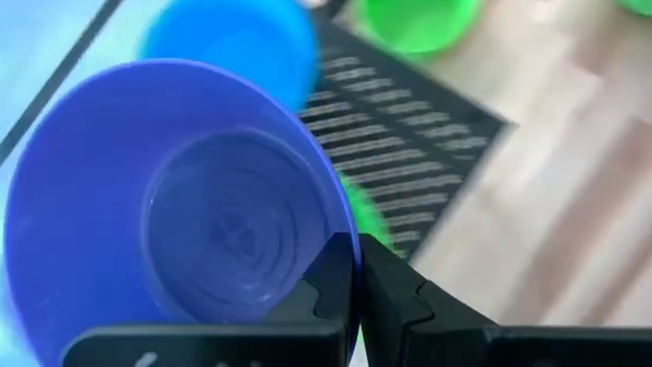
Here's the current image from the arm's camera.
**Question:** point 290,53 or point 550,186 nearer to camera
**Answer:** point 290,53

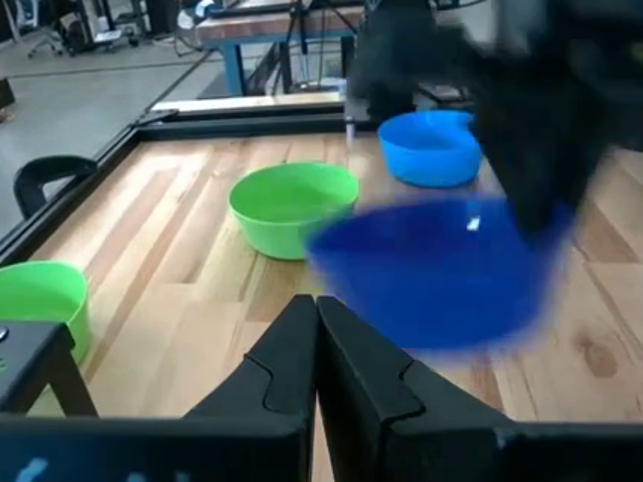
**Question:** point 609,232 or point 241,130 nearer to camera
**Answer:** point 609,232

